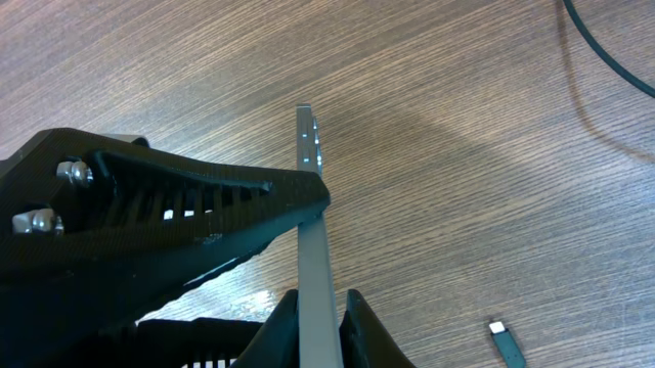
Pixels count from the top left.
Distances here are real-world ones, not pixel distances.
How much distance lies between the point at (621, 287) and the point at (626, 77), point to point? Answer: 13.9 cm
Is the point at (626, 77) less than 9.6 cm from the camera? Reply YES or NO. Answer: NO
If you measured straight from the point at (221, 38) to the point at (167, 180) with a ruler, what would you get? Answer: 24.0 cm
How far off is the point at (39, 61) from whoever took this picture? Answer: 33.1 cm
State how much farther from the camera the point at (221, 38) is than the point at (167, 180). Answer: 19.8 cm
